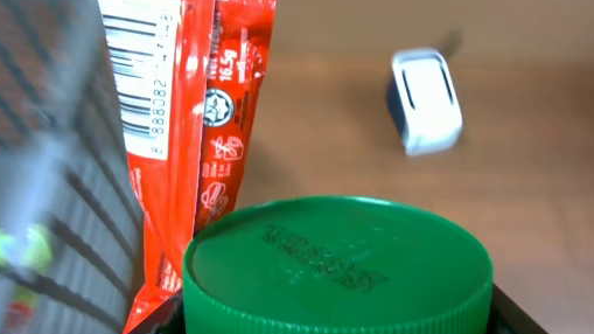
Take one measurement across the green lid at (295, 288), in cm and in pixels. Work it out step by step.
Real size: about 6.0 cm
Endpoints: (183, 288), (491, 288)
Size in the image = 491 - 183 = 308 px
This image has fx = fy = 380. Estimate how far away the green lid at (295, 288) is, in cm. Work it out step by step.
Distance = focal length * real size / size in the image = 380 * 6.0 / 308 = 7.4 cm
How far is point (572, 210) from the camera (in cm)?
56.9
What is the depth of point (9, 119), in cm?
41.4
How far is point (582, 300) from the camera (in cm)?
50.0
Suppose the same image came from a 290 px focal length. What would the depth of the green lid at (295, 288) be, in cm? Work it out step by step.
Distance = focal length * real size / size in the image = 290 * 6.0 / 308 = 5.6 cm
